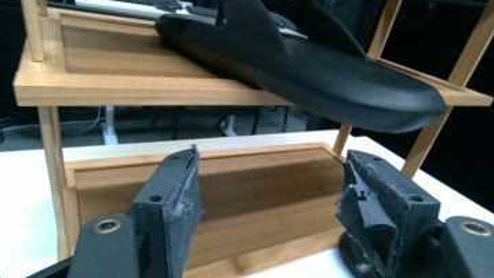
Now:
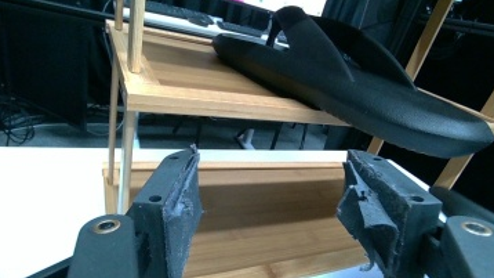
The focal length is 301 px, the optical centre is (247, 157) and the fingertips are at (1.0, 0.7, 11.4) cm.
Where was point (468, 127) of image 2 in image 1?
[414, 97]
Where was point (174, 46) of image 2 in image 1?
[112, 31]
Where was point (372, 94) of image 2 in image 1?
[310, 67]
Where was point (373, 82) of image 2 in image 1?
[320, 54]
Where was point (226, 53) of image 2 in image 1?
[167, 34]
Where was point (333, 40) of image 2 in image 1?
[282, 13]
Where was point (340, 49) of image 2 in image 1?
[292, 22]
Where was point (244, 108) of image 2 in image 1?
[169, 93]
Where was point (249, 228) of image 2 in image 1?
[215, 220]
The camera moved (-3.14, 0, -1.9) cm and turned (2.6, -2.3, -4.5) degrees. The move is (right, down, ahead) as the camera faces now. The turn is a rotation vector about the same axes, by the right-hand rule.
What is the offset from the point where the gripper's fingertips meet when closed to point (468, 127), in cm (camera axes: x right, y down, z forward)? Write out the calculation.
Match in image 1: (414, 97)
Lens distortion: small
With the camera's turn undone = (414, 97) rotated by (-2.6, 2.3, 4.5) degrees = (433, 124)
Parallax in x = 433 - 468 = -35 px
Pixels from centre = 433 - 247 = 186 px
Depth = (focal length * move right - pixels from centre * move ahead) / parallax = (301 * (-3.14) - 186 * (-1.9)) / (-35) = (-945.14 - (-353.4)) / (-35) = -591.74 / (-35) = 16.9 cm
Right of the camera: about 12.6 cm
Down from the camera: about -1.7 cm
From the fingertips = (right, down, depth) - fingertips = (12.6, -1.7, 16.9) - (1.0, 0.7, 11.4) = (11.6, -2.4, 5.5) cm
Between the fingers? no
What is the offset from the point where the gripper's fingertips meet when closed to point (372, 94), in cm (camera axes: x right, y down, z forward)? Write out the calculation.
Match in image 1: (310, 67)
Lens distortion: small
With the camera's turn undone = (310, 67) rotated by (-2.6, 2.3, 4.5) degrees = (328, 87)
Parallax in x = 328 - 372 = -44 px
Pixels from centre = 328 - 247 = 81 px
Depth = (focal length * move right - pixels from centre * move ahead) / parallax = (301 * (-3.14) - 81 * (-1.9)) / (-44) = (-945.14 - (-153.9)) / (-44) = -791.24 / (-44) = 18.0 cm
Right of the camera = (x - centre x) * depth / focal length = (372 - 247) * 18.0 / 301 = 7.5 cm
Down from the camera = (y - centre y) * depth / focal length = (94 - 157) * 18.0 / 301 = -3.8 cm
From the fingertips = (right, down, depth) - fingertips = (7.5, -3.8, 18.0) - (1.0, 0.7, 11.4) = (6.5, -4.5, 6.6) cm
Between the fingers? no
